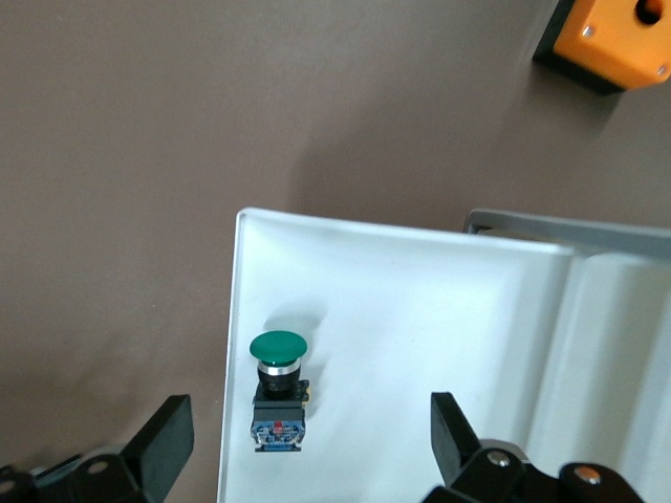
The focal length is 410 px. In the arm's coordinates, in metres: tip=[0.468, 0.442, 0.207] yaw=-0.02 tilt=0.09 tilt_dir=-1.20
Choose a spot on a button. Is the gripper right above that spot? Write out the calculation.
Button: at (277, 390)
Going straight down, the gripper lands at: (314, 303)
Gap right in the picture ≈ -0.025 m
Gap up in the picture ≈ -0.051 m
Picture right, in the arm's axes = (cos(yaw), sin(yaw)) = (cos(-0.02), sin(-0.02)) = (1.000, -0.020)
Picture up, in the arm's axes = (-sin(yaw), cos(yaw)) = (0.020, 1.000)
Move = gap right × picture right + gap up × picture up = -0.025 × (1.000, -0.020) + (-0.051) × (0.020, 1.000) = (-0.026, -0.050) m
Target = tip + move = (0.468, 0.442) + (-0.026, -0.050) = (0.442, 0.392) m
Distance to move = √((-0.026)² + (-0.050)²) = 0.056 m
Lined up (within 0.02 m)? 0.056 ≥ 0.02, so no
